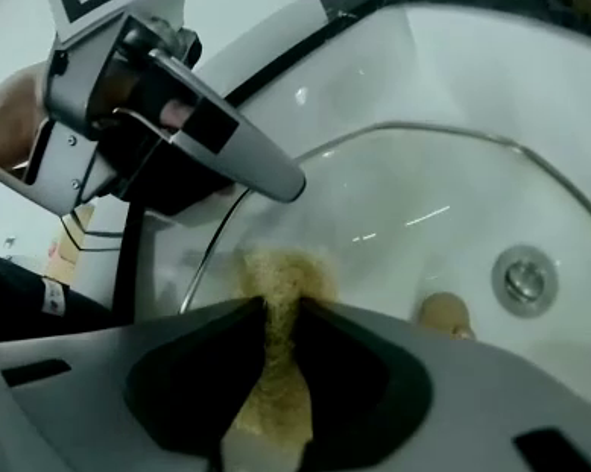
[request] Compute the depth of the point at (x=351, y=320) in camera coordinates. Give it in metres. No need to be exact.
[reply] Around 0.09 metres.
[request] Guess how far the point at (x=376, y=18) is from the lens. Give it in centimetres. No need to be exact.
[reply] It's 16 centimetres away.
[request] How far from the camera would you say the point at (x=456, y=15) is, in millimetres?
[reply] 116 millimetres, roughly.
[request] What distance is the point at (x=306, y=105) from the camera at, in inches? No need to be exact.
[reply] 8 inches from the camera.
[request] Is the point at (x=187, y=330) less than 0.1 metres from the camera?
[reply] yes
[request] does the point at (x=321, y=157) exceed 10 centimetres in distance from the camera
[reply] yes
